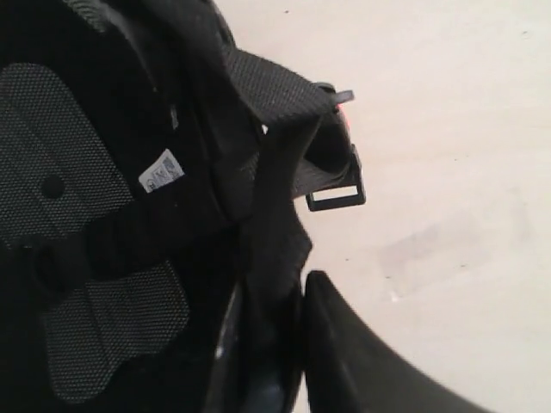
Operator: How far from the camera would you say the point at (536, 135) is in inches? Leave out the unit.
Robot: 8.5
Operator: Need the closer of the point at (274, 313) and the point at (483, 43) to the camera.
Robot: point at (274, 313)
Operator: Estimate the distance from the camera to the point at (343, 13). Answer in inches. Leave out the unit.
Robot: 9.2
Operator: Give the depth of the point at (459, 127) relative to the camera. Answer in inches. Leave out the unit.
Robot: 8.8
Operator: For this image, determine the depth of the point at (422, 120). Answer in inches. Leave out the unit.
Robot: 8.9
Operator: Please give distance of the point at (264, 53) from the point at (483, 43). Answer in inches. Leave out the unit.
Robot: 4.5
Operator: depth of the point at (264, 53)
Answer in inches. Leave out the unit.
Robot: 9.6
Operator: I'd like to know the distance between the point at (536, 135) and the point at (343, 13). Answer in inches. Leave out the unit.
Robot: 4.6
